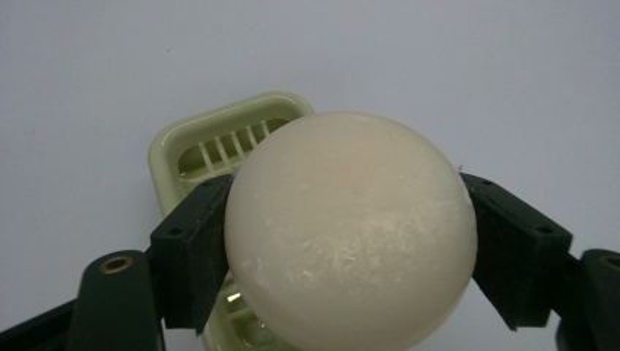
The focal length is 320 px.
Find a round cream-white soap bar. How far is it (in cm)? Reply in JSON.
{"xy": [351, 243], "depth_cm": 6.8}
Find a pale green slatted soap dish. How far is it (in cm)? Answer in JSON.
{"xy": [201, 148], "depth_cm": 16.6}
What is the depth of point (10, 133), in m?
0.18
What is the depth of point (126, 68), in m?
0.21
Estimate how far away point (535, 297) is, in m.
0.07
